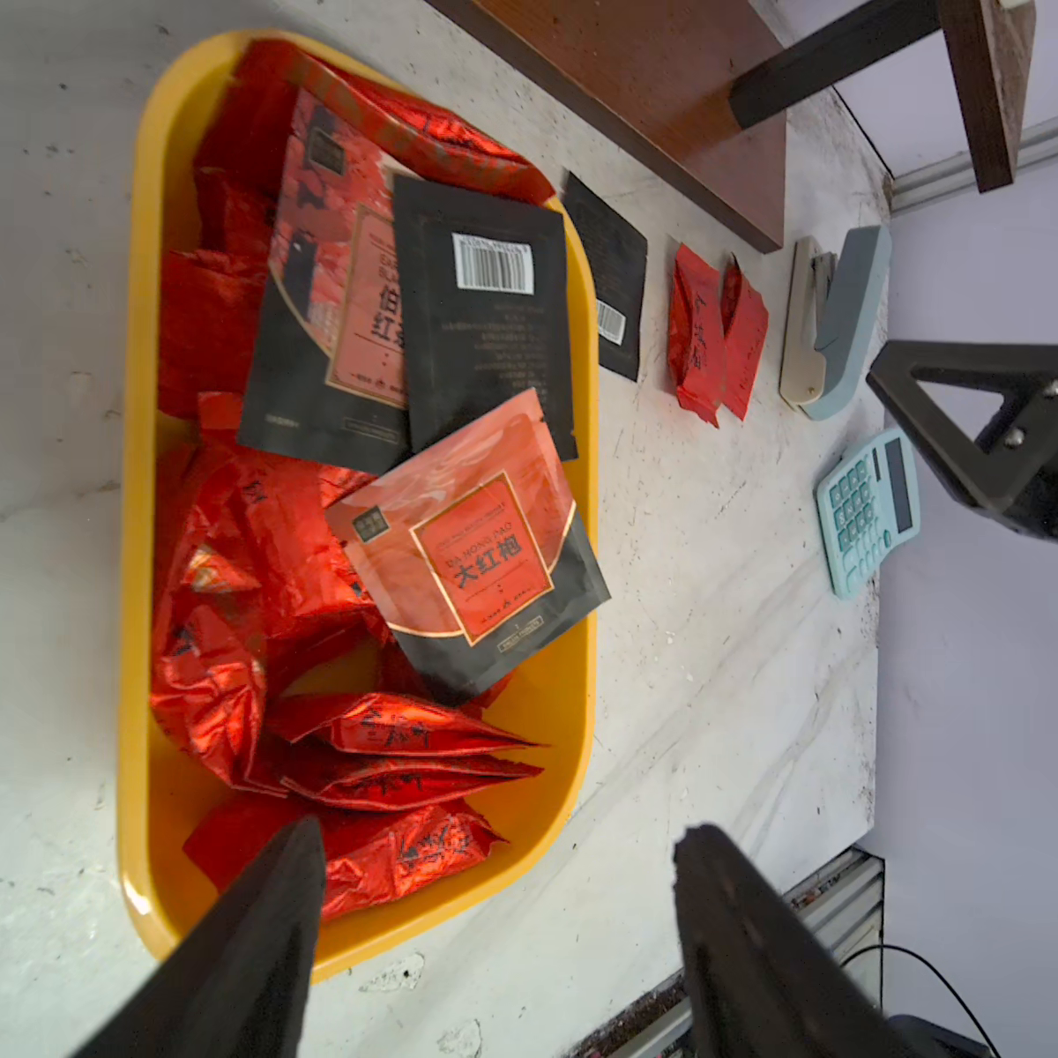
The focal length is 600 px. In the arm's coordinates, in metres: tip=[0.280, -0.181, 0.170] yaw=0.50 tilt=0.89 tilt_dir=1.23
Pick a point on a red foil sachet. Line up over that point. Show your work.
Red foil sachet: at (395, 725)
Spot straight below the gripper: (267, 731)
Error right in the picture ≈ 0.040 m
Error up in the picture ≈ -0.005 m
Picture right, in the arm's axes = (cos(yaw), sin(yaw)) = (cos(0.50), sin(0.50)) = (0.878, 0.479)
Picture up, in the arm's axes = (-sin(yaw), cos(yaw)) = (-0.479, 0.878)
Move = error right × picture right + error up × picture up = 0.040 × (0.878, 0.479) + (-0.005) × (-0.479, 0.878) = (0.038, 0.015) m
Target = tip + move = (0.280, -0.181) + (0.038, 0.015) = (0.318, -0.166) m
Distance to move = √(0.038² + 0.015²) = 0.041 m
Lined up already (within 0.02 m)? 0.041 ≥ 0.02, so no
